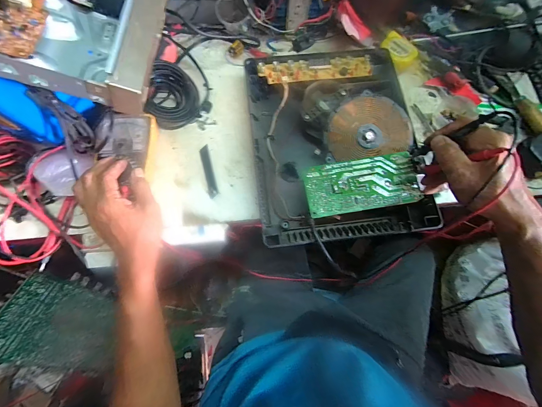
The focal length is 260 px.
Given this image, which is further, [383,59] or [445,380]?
[445,380]

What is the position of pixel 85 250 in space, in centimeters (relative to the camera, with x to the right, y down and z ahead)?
(-29.4, 7.4, 40.5)

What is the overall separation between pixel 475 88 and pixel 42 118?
744mm

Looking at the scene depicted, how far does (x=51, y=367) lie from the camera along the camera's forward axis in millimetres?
530

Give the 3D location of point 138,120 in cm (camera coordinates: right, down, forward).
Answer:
(-22.7, -14.1, 43.6)

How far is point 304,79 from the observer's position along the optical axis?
461mm

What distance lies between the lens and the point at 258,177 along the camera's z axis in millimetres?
415

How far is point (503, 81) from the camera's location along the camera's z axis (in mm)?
479

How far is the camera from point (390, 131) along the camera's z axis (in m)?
0.41

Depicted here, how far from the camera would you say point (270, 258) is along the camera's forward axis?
576mm

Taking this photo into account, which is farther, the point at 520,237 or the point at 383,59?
the point at 383,59

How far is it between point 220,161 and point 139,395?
35.2cm

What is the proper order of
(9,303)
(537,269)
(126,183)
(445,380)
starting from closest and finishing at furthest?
(537,269), (126,183), (9,303), (445,380)

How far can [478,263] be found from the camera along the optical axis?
1.859 feet

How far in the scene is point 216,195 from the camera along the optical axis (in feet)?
1.43

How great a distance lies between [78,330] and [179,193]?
0.42 meters

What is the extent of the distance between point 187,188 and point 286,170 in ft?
0.56

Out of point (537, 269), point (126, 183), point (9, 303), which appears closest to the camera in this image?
point (537, 269)

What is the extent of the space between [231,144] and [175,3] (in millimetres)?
294

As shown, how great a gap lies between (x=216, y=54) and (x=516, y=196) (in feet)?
1.74

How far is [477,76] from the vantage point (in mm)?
476

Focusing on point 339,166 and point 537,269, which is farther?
point 339,166

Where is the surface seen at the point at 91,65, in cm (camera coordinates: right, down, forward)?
(-22.6, -17.4, 32.3)
